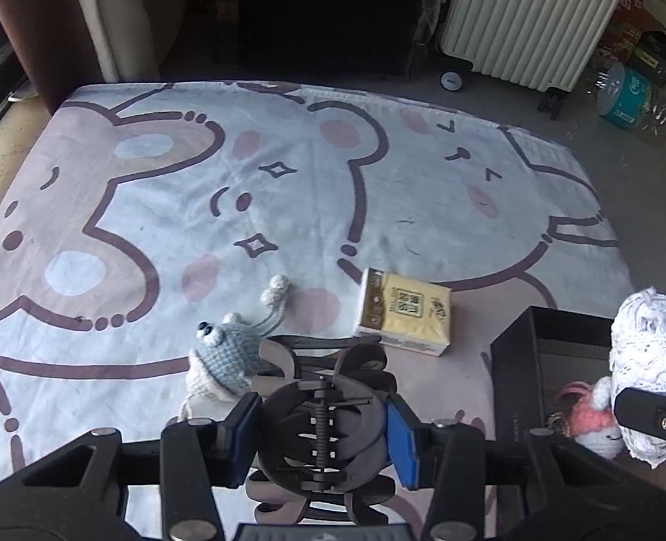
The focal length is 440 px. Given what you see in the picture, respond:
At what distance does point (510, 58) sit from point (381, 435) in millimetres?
964

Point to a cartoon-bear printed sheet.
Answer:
(265, 201)

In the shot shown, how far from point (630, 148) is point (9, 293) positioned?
133.6 cm

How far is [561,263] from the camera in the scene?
0.431 m

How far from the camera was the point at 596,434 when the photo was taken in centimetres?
27.0

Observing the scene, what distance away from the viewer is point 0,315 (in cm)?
31.0

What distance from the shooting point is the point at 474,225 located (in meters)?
0.437

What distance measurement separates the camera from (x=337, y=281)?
1.220 feet

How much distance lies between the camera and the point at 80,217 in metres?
0.377

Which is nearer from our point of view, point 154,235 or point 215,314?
point 215,314

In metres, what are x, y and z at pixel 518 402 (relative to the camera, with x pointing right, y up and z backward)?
(0.138, -0.096, -0.296)

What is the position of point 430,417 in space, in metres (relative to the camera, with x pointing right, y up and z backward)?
(0.074, -0.111, -0.316)

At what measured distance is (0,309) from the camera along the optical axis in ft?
1.026

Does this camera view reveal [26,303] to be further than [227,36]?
No

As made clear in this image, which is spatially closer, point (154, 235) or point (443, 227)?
point (154, 235)

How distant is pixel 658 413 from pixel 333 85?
81.5 centimetres

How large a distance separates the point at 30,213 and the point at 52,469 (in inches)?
15.99

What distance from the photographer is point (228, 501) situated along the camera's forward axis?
10.28 inches
